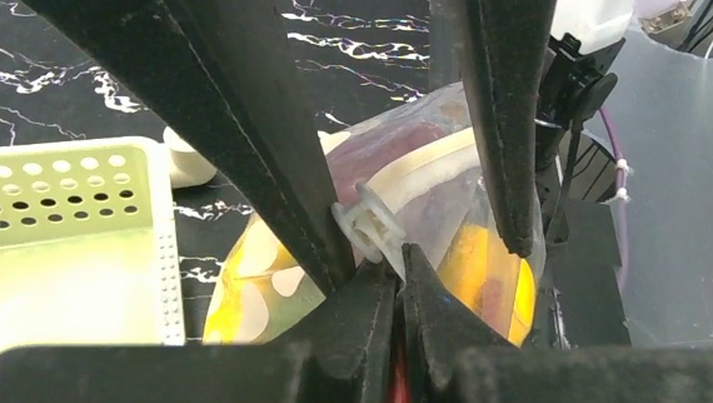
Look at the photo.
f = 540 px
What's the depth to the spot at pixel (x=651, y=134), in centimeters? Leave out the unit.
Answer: 53.3
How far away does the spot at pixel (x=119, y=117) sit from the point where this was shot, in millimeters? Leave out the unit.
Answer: 455
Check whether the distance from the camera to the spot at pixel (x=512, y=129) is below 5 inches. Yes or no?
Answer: yes
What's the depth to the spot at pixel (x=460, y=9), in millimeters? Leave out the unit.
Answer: 75
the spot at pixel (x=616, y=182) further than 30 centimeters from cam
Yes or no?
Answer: yes
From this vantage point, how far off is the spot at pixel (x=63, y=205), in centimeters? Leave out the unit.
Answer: 35.9
